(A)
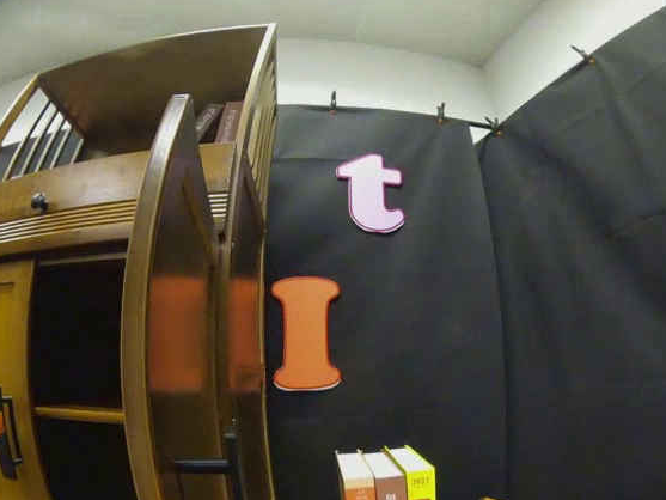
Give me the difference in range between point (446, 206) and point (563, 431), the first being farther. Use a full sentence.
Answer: From the viewpoint, point (446, 206) is farther than point (563, 431) by approximately 17.2 inches.
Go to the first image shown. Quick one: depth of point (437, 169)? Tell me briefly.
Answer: Point (437, 169) is at a depth of 47.5 inches.
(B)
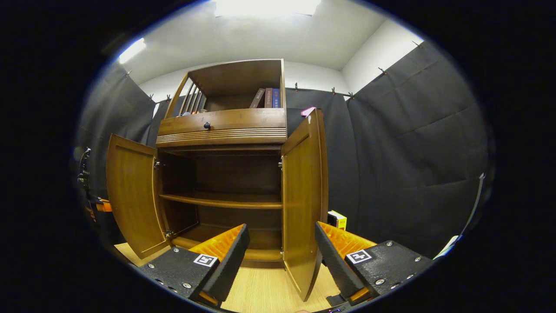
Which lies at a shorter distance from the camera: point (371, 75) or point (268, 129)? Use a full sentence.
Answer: Comparing point (371, 75) and point (268, 129), the smaller distance from the camera belongs to point (268, 129).
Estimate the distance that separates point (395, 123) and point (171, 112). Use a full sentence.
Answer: The segment joining point (395, 123) and point (171, 112) has a length of 53.5 inches.
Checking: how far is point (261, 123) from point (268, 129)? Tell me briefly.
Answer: Point (261, 123) and point (268, 129) sit about 1.5 inches from each other.
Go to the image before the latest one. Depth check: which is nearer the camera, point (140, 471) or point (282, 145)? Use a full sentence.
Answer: Point (140, 471) and point (282, 145) differ in depth, and the closer of them is point (140, 471).
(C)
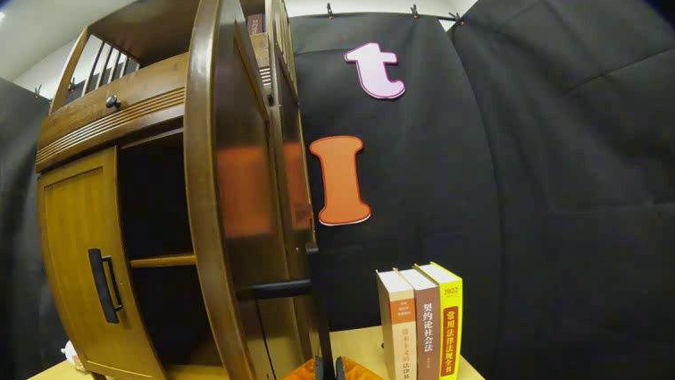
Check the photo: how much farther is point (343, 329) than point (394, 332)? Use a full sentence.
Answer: Point (343, 329) is farther from the camera than point (394, 332) by 18.5 inches.
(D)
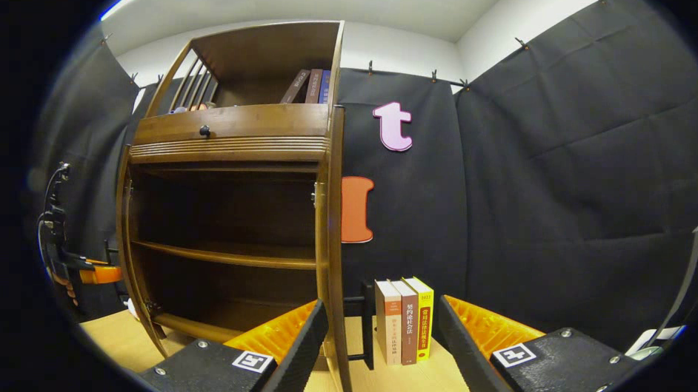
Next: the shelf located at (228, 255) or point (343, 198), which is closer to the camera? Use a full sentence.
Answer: Checking the shelf located at (228, 255) against point (343, 198), the one with less depth is the shelf located at (228, 255).
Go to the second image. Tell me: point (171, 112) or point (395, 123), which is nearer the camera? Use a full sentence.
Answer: Of point (171, 112) and point (395, 123), the one in front from the camera's view is point (171, 112).
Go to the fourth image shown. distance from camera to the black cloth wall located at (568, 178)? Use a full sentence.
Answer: Seen from the camera, the black cloth wall located at (568, 178) lies at a depth of 21.2 inches.
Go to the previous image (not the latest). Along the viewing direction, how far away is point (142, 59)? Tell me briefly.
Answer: The image puts point (142, 59) at a depth of 31.3 inches.
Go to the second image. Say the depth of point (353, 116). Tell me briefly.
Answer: The distance between the lens and point (353, 116) is 45.1 inches.
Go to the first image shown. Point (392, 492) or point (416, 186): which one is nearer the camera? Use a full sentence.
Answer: In the depth comparison of point (392, 492) and point (416, 186), the closer one is point (392, 492).
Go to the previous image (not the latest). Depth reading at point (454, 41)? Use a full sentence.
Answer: Seen from the camera, point (454, 41) lies at a depth of 43.0 inches.
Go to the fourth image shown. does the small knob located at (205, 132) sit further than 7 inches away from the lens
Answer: yes
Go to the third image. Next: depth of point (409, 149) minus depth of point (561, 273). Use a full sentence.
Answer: Point (409, 149) is more remote from the camera than point (561, 273) by 12.8 inches.
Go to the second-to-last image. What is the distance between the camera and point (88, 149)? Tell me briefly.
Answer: The depth of point (88, 149) is 14.8 inches.
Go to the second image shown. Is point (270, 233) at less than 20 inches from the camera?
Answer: no
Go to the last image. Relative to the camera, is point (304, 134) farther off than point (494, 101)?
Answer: no
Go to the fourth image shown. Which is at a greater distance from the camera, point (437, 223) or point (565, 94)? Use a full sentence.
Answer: As for point (437, 223) and point (565, 94), the farther away is point (437, 223).
